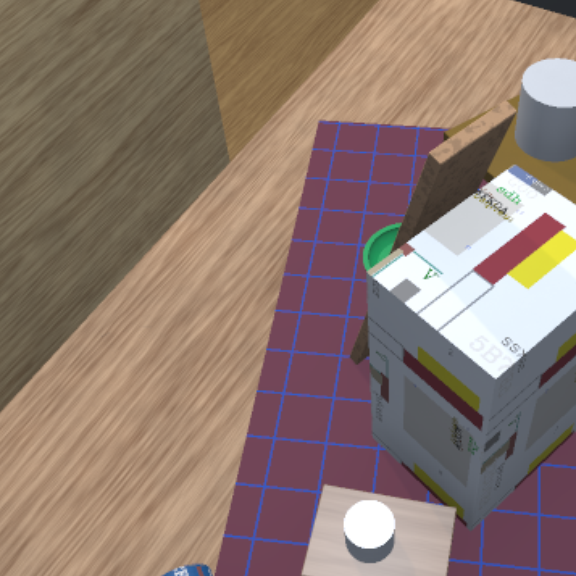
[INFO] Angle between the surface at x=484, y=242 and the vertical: 90°
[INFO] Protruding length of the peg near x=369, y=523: 2 cm
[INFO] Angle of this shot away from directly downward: 39°
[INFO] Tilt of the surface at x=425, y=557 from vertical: 90°
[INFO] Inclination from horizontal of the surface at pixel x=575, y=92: 0°
